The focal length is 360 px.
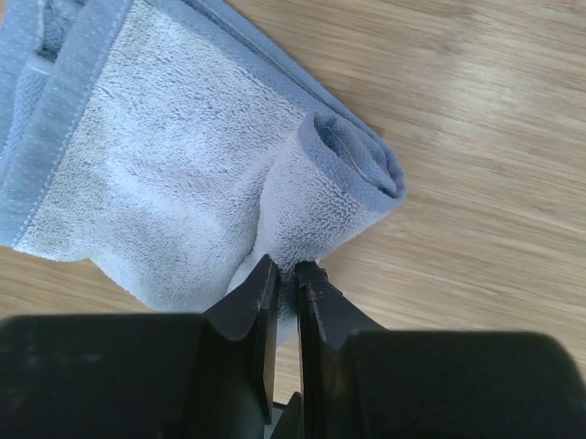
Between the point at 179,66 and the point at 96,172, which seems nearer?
the point at 179,66

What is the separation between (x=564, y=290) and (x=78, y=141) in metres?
0.250

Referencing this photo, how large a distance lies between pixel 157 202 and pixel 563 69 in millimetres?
176

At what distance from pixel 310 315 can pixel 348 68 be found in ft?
0.338

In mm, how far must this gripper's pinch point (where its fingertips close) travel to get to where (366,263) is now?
64

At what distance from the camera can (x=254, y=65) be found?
0.140 metres

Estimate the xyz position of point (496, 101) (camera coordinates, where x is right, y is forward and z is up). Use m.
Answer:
(0.080, 0.141, 0.047)

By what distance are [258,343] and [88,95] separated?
5.33 inches

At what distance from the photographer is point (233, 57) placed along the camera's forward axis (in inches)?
5.49

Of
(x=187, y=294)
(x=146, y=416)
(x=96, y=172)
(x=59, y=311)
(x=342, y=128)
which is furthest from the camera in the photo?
(x=59, y=311)

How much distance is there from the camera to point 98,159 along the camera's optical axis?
0.163 metres

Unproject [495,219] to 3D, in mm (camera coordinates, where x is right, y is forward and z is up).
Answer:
(96, 170, 0)

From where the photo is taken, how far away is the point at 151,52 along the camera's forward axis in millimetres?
140

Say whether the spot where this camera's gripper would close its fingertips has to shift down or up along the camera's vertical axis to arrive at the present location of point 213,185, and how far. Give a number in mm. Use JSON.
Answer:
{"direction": "up", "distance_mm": 33}

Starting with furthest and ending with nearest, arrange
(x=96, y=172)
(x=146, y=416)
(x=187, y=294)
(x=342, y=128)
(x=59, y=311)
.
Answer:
1. (x=59, y=311)
2. (x=187, y=294)
3. (x=96, y=172)
4. (x=342, y=128)
5. (x=146, y=416)

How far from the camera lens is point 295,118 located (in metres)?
0.146

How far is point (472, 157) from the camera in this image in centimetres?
15.5

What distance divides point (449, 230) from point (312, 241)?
8.4cm

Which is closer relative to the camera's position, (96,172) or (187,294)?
(96,172)

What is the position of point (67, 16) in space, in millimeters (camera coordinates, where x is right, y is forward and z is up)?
(-89, 139, 79)

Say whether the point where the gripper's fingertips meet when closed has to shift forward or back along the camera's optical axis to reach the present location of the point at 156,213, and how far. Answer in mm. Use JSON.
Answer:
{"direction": "forward", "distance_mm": 24}

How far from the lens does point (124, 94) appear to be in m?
0.148

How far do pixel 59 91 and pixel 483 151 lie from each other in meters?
0.181

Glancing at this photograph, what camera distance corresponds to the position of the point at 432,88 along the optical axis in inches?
5.60

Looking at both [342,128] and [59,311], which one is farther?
[59,311]

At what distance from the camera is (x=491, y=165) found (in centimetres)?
15.6

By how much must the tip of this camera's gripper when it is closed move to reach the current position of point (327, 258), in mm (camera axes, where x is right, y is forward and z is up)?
(21, 50, -4)
